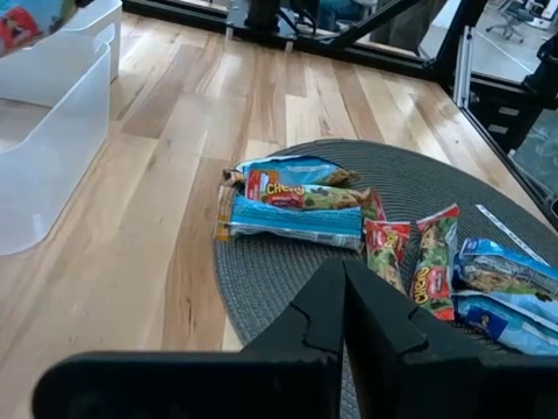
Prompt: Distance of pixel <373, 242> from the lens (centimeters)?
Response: 29.4 cm

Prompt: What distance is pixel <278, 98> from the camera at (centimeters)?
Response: 52.5 cm

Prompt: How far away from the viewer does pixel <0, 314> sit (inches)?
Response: 8.9 in

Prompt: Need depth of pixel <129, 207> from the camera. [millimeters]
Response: 310 mm

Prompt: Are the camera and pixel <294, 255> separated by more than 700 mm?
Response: no

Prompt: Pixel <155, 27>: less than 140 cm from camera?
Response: yes

